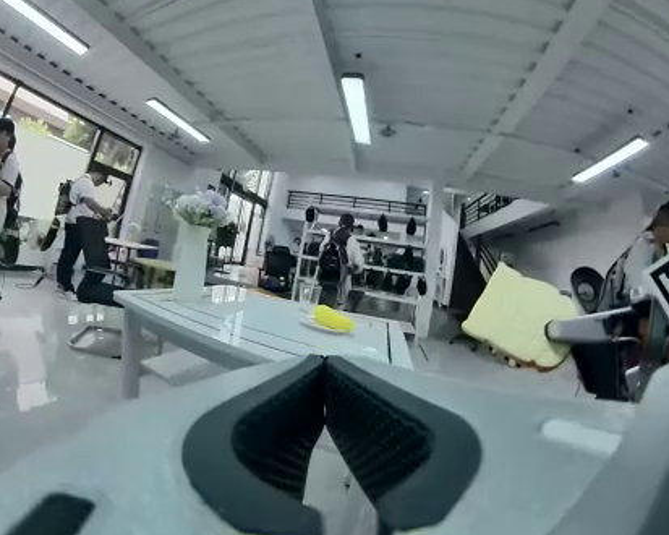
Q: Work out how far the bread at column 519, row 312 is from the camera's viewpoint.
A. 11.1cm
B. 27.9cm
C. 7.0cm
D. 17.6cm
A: B
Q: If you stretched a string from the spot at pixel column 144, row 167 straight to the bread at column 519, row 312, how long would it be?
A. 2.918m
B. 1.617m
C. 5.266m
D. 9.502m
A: C
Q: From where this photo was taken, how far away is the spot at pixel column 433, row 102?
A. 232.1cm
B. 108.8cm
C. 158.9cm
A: A
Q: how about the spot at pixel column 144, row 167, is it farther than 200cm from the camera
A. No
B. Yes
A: B
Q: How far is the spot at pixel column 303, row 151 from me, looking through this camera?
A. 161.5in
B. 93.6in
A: A
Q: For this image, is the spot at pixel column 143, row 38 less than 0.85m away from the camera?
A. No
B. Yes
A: A
